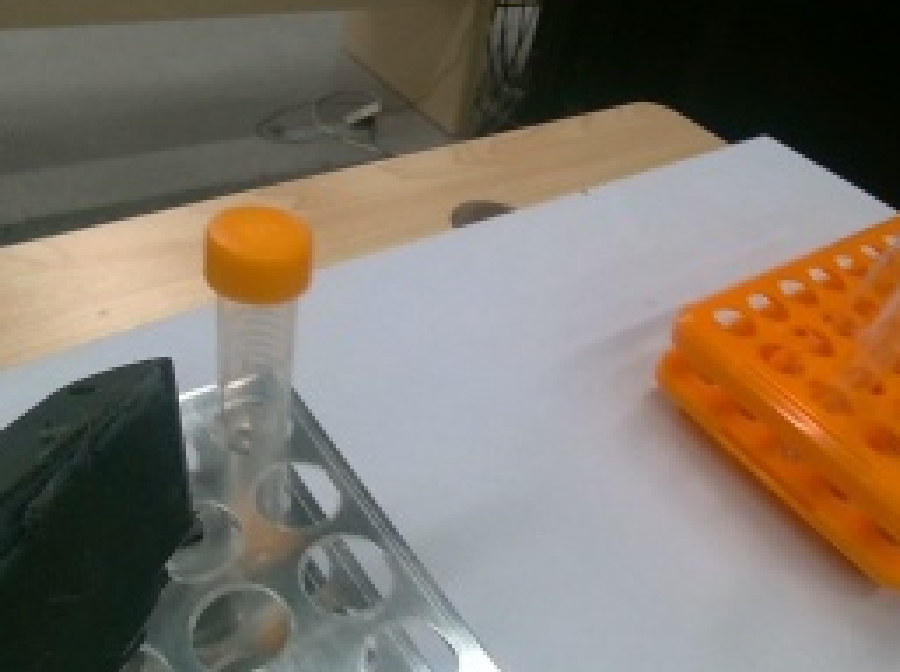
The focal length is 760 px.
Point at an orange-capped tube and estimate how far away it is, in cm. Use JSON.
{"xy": [260, 239], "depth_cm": 14.7}
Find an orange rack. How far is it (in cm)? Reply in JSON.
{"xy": [842, 449], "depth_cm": 25.3}
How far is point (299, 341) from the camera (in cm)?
31.1
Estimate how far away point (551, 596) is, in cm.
24.7
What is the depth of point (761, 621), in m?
0.255
